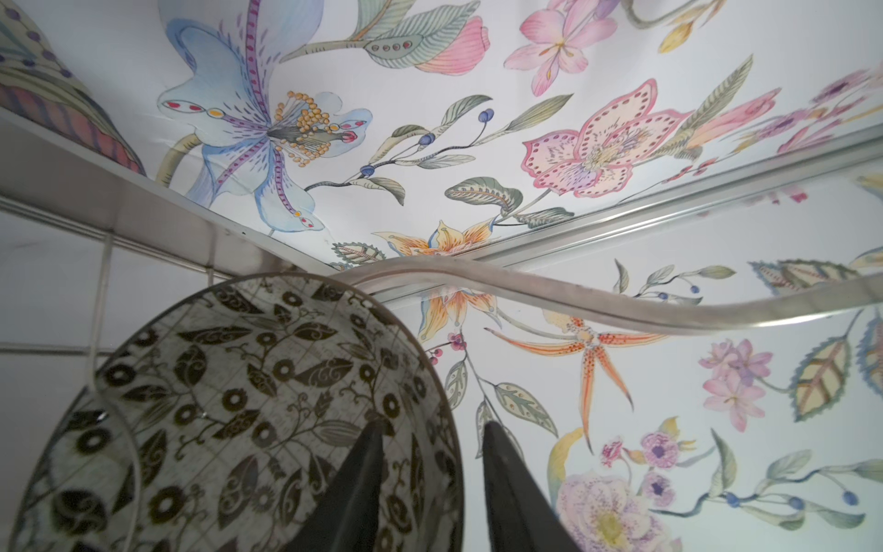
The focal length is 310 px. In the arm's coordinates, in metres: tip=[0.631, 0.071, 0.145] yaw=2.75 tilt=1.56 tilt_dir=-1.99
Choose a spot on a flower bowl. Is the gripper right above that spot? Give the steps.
Flower bowl: pixel (239, 406)
Spot straight below the gripper: (426, 437)
Gap right in the image ~ -0.008 m
Gap up in the image ~ 0.026 m
Image right, in the arm's axes = (cos(yaw), sin(yaw)) = (cos(2.75), sin(2.75)) = (-0.924, 0.382)
Image up, in the arm's axes = (-sin(yaw), cos(yaw)) = (-0.382, -0.924)
Move = gap right * image right + gap up * image up = -0.008 * (-0.924, 0.382) + 0.026 * (-0.382, -0.924) = (-0.003, -0.027) m
Goal = tip + move = (0.631, 0.071) + (-0.003, -0.027) = (0.628, 0.044) m
Length of the move = sqrt((-0.003)**2 + (-0.027)**2) = 0.027 m
Lined up (within 0.02 m)? 0.027 >= 0.02, so no
